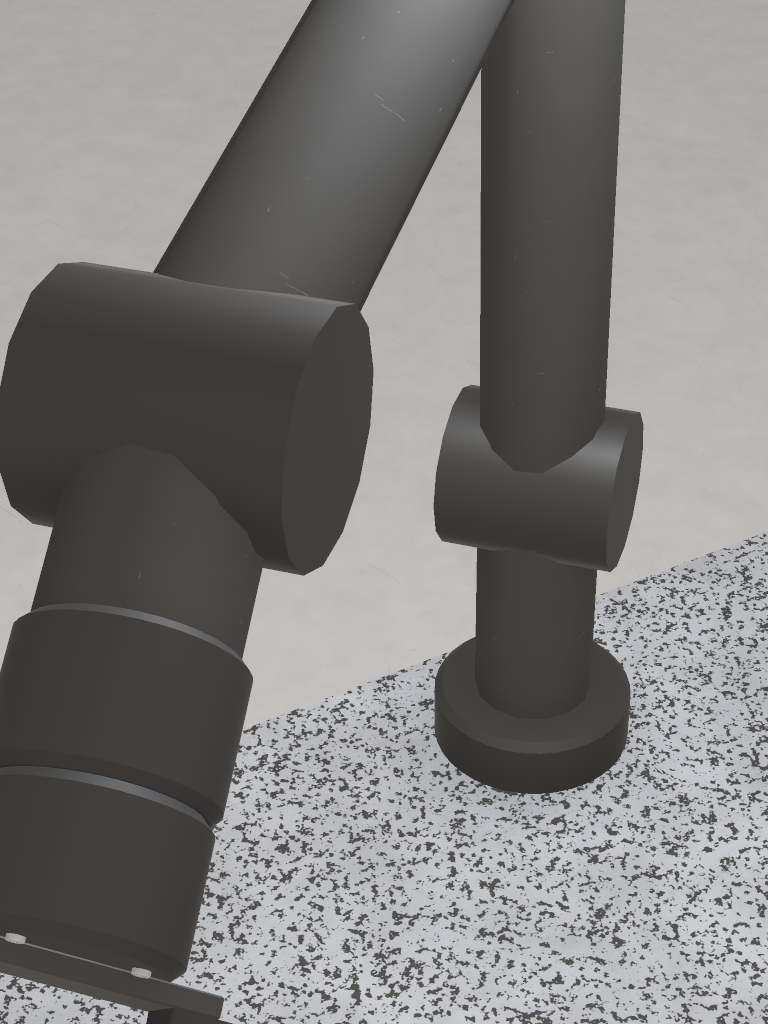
The spot at [607, 585] is how far from the camera? In centimeters, please. A rough figure will do. Spell it out.
=> two hundred fifty-two centimetres
Tell me the distance from the viewpoint to the spot at [28, 910]. In centimeters, please. A rough figure will do. Spell it out.
=> fifty centimetres
Work out how far the spot at [7, 159] is from the camera's viewpoint. In centimeters, please. A rough figure will do. Spell it out.
=> three hundred fifty centimetres
How much farther away does the spot at [110, 153] sit than the spot at [600, 421]? In centimeters, please. A rough figure will do. Spell it out.
=> two hundred fifty-five centimetres
Which one is more in the foreground, the spot at [0, 364] or the spot at [627, 688]?
=> the spot at [627, 688]
In the actual world, the spot at [627, 688] is how far from the spot at [607, 585]? In centimeters, please. A rough figure will do. Spell it out.
=> one hundred forty-seven centimetres
